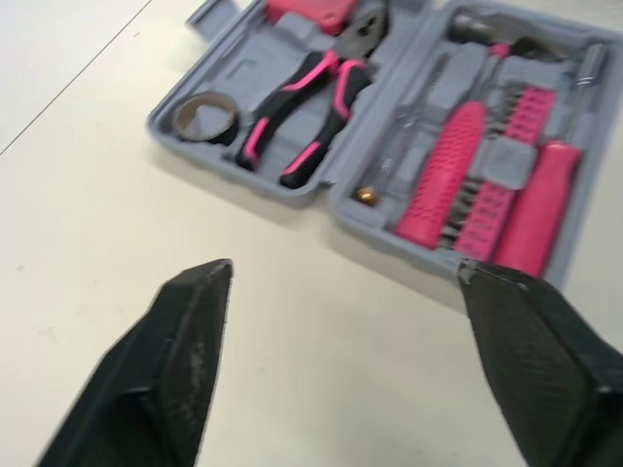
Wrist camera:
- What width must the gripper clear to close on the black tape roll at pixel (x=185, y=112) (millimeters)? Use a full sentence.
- The black tape roll at pixel (x=185, y=112) is roughly 41 millimeters across.
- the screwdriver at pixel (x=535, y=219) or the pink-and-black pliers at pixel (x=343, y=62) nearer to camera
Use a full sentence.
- Looking at the screwdriver at pixel (x=535, y=219) and the pink-and-black pliers at pixel (x=343, y=62), the camera sits closer to the screwdriver.
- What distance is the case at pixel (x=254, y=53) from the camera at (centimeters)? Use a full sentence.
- Measured from the camera, the case at pixel (x=254, y=53) is 26.3 centimeters away.
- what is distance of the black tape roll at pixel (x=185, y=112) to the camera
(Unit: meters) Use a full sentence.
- The estimated depth of the black tape roll at pixel (x=185, y=112) from the camera is 0.238 meters.
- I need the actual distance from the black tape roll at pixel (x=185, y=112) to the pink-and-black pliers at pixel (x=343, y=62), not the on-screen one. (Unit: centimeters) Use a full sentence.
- Between the black tape roll at pixel (x=185, y=112) and the pink-and-black pliers at pixel (x=343, y=62), the distance is 10.8 centimeters.
